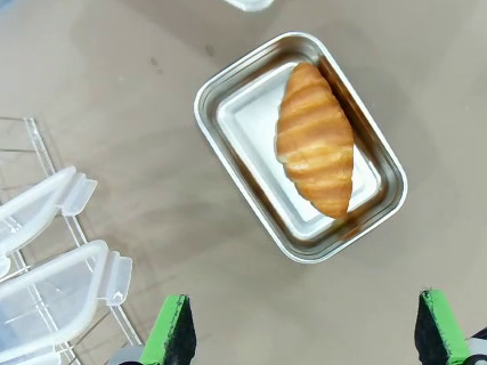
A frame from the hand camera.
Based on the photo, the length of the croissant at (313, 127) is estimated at 13.0 cm.
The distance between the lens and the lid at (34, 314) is 40.0 cm.
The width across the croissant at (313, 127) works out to 6.8 cm.
